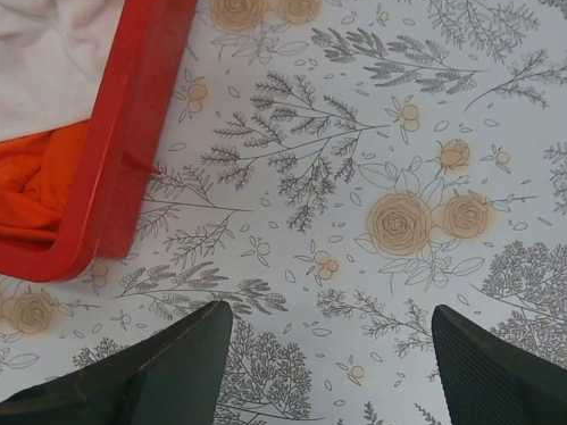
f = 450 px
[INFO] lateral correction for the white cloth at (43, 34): Left
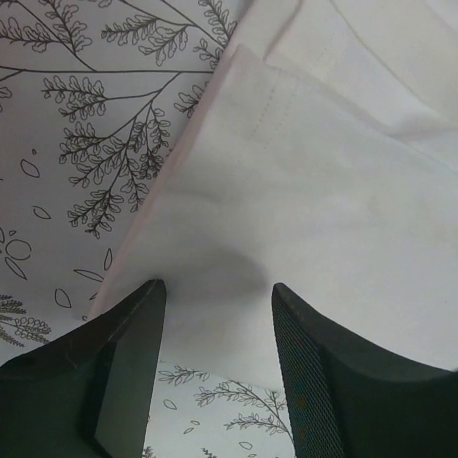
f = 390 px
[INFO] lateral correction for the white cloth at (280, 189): Right
